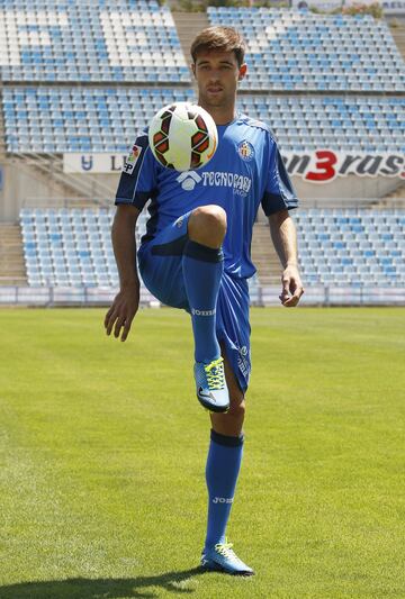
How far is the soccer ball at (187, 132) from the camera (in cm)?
519.5
